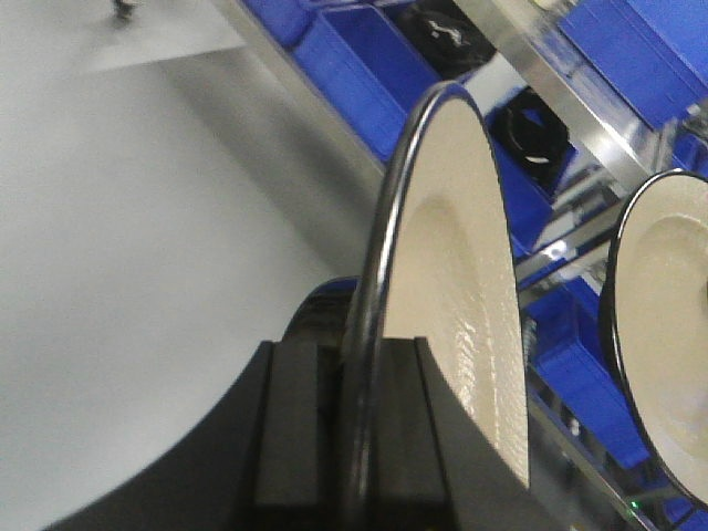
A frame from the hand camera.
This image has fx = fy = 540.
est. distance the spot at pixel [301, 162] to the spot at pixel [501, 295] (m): 1.81
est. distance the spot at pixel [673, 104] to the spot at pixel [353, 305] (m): 1.66
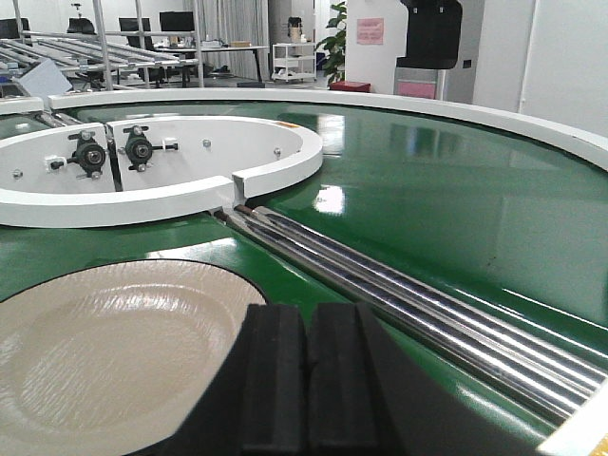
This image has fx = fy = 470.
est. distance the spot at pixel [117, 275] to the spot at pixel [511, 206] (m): 0.53
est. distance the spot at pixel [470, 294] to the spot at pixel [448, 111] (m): 0.92
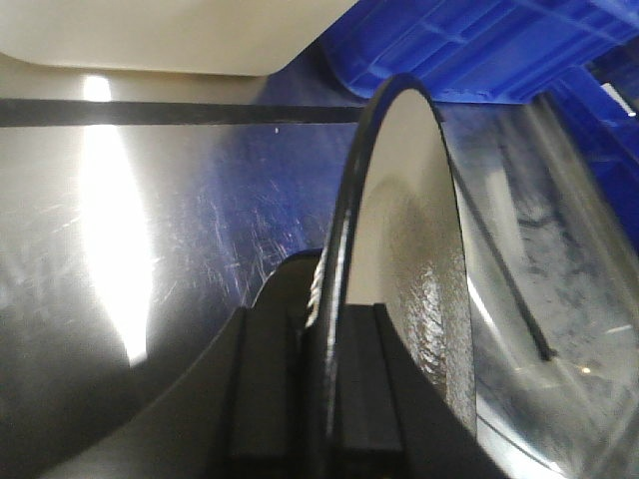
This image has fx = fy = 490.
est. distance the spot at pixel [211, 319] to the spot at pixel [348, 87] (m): 0.24
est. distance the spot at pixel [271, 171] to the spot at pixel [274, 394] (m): 0.25
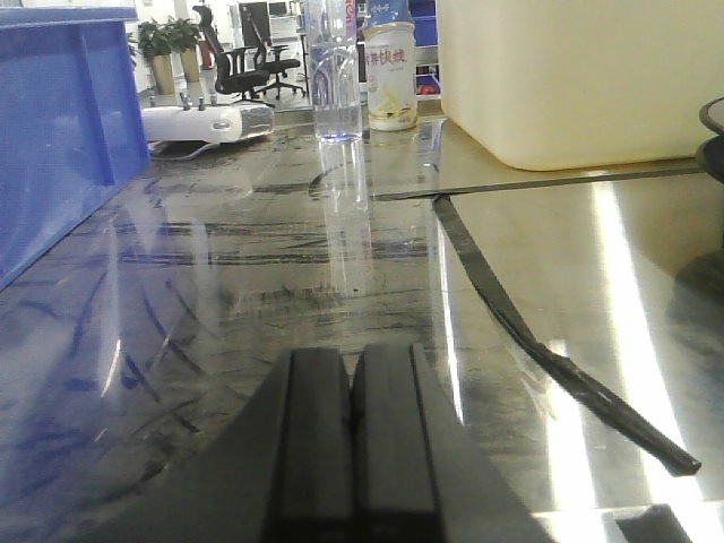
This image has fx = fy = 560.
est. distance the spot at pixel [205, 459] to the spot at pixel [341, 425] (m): 0.02
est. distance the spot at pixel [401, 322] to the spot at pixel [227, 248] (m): 0.17
